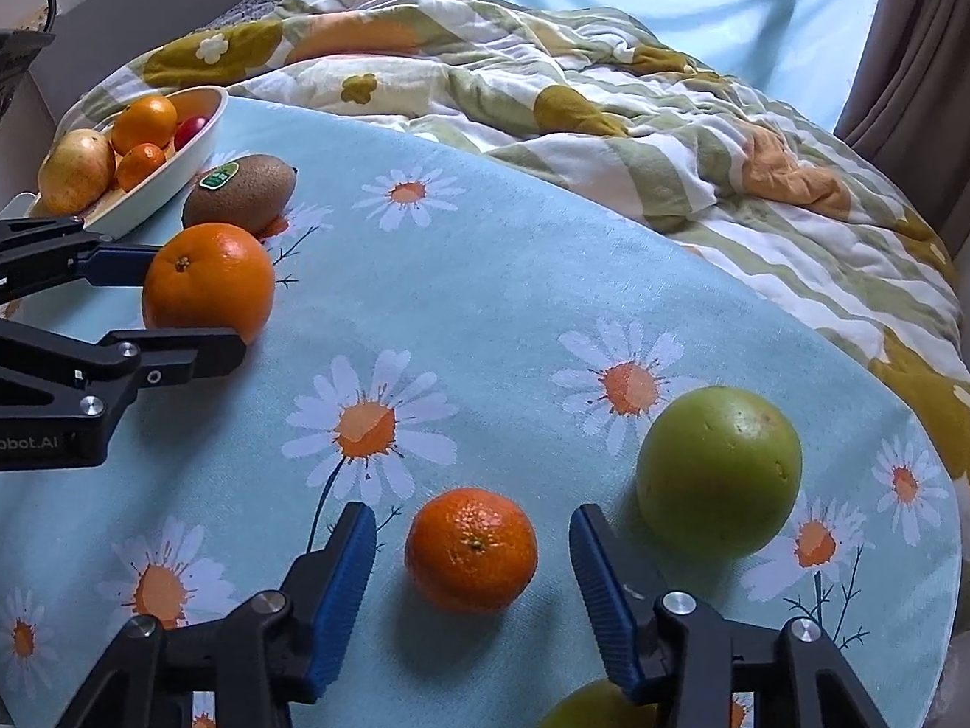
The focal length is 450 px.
Operator: If the orange @ (469, 541) were picked up and set down at the kiwi, which way would it have moved across the image: left or right?
Robot: Left.
Operator: Does the orange @ (469, 541) measure wider than 15 millimetres?
Robot: Yep.
Operator: In comparison to the red tomato @ (192, 125), how is the orange @ (469, 541) placed relative to the camera: farther or closer?
Robot: Closer.
Operator: quick one: does the red tomato @ (192, 125) move right or left to get to the orange @ (469, 541)?
Robot: Right.
Operator: Is the orange @ (469, 541) a place that the kiwi reaches by moving closer to the camera or farther from the camera?
Robot: Closer.
Operator: Starting from the kiwi, which way in the image do you go to reach the orange @ (469, 541): up or down?
Robot: Down.
